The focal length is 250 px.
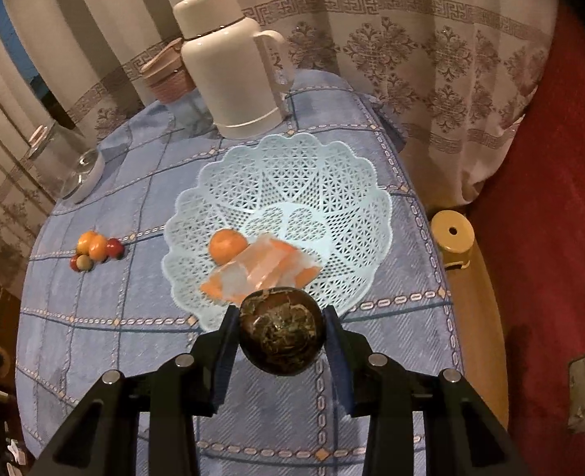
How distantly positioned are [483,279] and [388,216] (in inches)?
37.86

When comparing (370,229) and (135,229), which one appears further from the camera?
(135,229)

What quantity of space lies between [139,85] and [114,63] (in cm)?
14.2

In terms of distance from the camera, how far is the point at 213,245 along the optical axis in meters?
0.237

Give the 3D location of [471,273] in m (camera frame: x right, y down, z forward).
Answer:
(0.736, 0.135, 0.841)

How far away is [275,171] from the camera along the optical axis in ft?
0.937

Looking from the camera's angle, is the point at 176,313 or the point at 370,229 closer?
the point at 370,229

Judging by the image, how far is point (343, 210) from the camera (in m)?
0.253

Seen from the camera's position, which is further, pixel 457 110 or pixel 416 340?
pixel 457 110

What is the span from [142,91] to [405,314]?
0.623m

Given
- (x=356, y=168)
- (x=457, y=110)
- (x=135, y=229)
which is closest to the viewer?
(x=356, y=168)

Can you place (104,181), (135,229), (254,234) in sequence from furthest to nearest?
(104,181)
(135,229)
(254,234)

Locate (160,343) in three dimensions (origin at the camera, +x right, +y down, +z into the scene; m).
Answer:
(-0.143, 0.114, 0.230)

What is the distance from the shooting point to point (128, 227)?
0.332 meters

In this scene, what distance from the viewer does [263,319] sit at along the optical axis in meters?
0.101

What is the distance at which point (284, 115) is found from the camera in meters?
0.380

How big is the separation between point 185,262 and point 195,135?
0.958 feet

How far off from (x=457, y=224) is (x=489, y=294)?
12.67 inches

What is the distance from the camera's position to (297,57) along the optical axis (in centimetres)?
47.3

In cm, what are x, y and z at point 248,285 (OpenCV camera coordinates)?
(-3.4, 3.7, 18.9)

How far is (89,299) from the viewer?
284mm

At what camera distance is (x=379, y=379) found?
0.214 feet

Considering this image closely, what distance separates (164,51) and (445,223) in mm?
996
